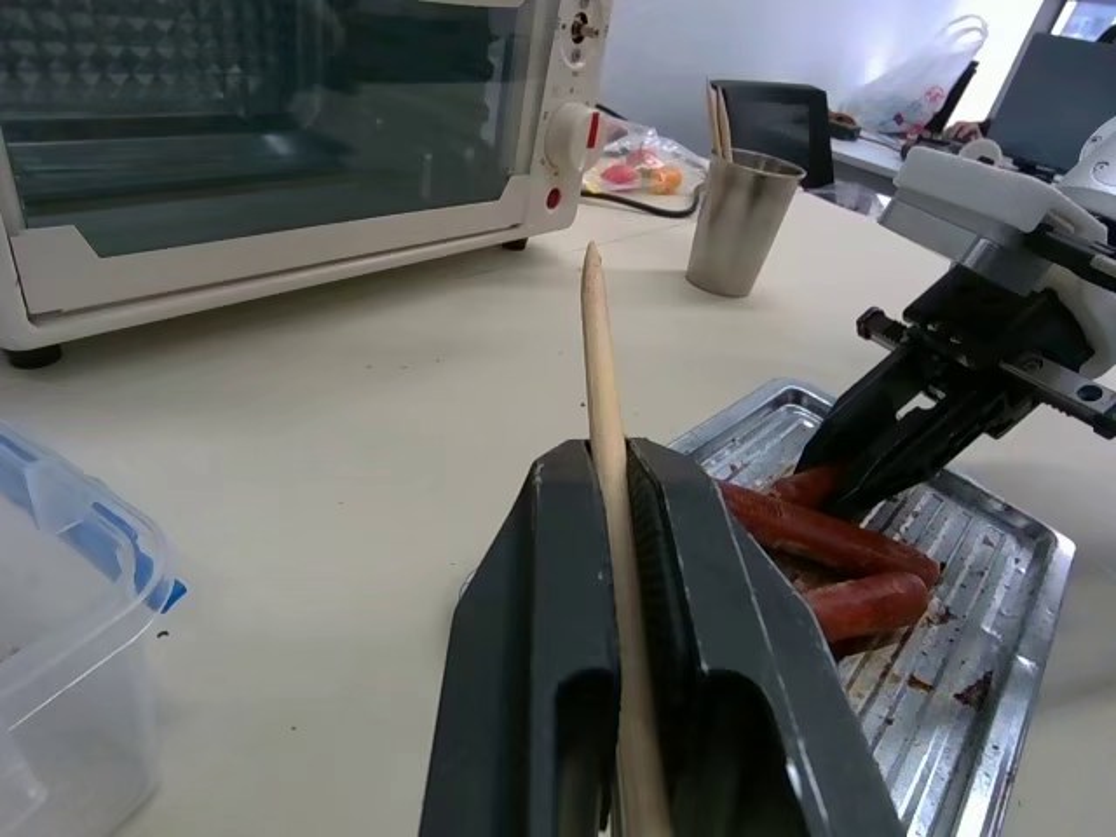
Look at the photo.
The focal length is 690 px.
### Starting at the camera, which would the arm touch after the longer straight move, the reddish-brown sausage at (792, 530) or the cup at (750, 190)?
the cup

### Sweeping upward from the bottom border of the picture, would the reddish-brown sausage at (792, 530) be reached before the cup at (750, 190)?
yes

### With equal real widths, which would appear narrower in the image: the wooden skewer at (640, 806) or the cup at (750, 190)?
the cup

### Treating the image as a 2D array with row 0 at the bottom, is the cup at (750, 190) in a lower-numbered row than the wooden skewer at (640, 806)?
no

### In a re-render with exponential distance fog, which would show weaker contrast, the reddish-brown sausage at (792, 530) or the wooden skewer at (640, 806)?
the reddish-brown sausage

